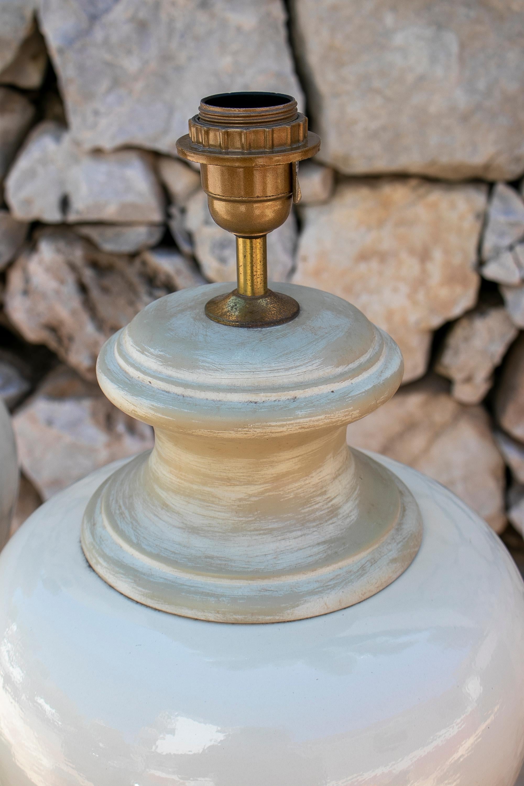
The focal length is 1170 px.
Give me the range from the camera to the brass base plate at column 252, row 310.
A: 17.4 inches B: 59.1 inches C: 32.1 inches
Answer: A: 17.4 inches
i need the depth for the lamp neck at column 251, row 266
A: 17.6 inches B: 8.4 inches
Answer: A: 17.6 inches
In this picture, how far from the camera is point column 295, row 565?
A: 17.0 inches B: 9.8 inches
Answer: A: 17.0 inches
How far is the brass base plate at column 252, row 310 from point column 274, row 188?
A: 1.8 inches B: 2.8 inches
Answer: A: 1.8 inches
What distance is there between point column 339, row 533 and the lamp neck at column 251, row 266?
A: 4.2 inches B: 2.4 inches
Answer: A: 4.2 inches
